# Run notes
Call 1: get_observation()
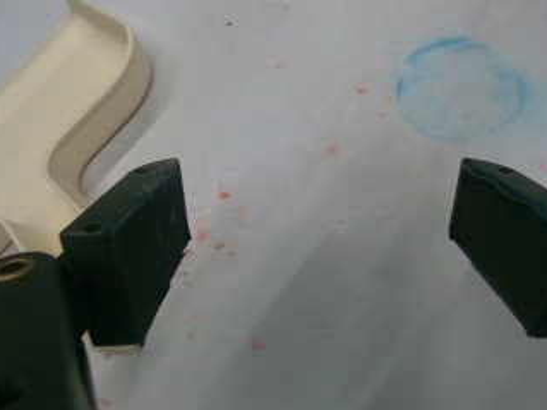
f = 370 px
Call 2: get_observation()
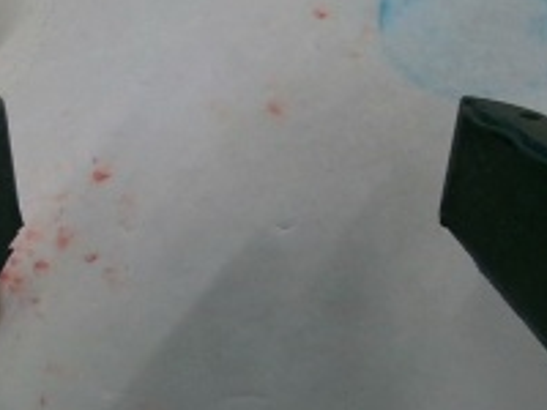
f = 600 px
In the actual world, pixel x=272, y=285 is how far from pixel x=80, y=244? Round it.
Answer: 5 centimeters
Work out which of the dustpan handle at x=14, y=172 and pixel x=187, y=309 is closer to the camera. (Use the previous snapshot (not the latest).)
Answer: pixel x=187, y=309
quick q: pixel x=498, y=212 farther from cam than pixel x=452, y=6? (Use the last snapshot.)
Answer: nope
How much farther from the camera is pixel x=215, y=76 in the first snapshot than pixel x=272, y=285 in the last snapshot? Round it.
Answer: 5 centimeters
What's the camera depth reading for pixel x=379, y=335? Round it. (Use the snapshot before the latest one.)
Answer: 11 centimeters
